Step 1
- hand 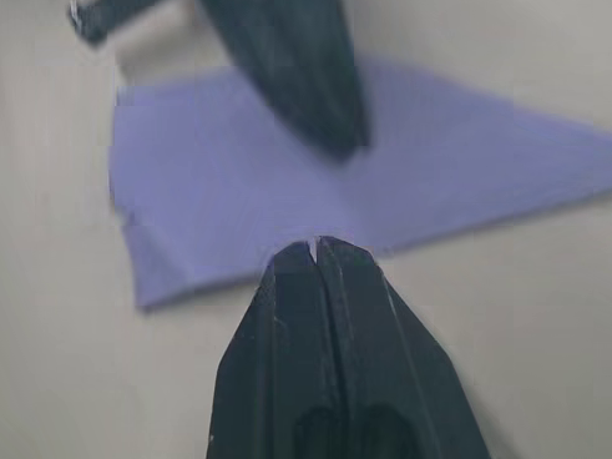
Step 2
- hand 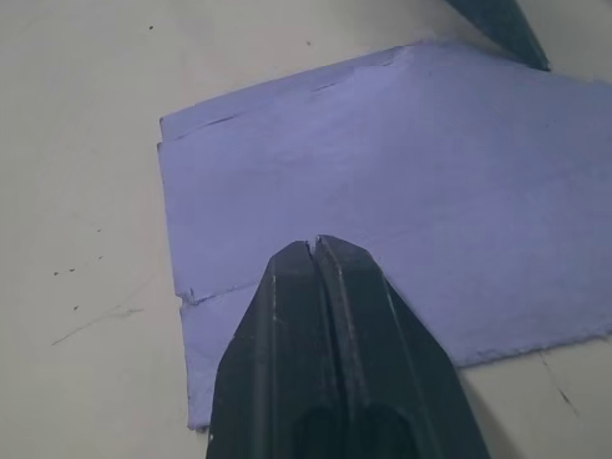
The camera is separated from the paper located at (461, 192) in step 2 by 10.6 centimetres.
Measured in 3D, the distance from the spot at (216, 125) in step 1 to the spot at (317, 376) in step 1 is 10.9 centimetres.
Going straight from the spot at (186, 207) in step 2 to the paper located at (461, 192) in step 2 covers 6.4 centimetres.
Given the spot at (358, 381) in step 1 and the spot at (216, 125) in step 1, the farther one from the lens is the spot at (216, 125) in step 1.
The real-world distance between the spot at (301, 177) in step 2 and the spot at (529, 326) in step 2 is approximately 5.7 centimetres.
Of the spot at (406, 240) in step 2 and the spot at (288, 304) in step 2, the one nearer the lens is the spot at (288, 304) in step 2.
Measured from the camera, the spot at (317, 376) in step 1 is 6.2 centimetres away.
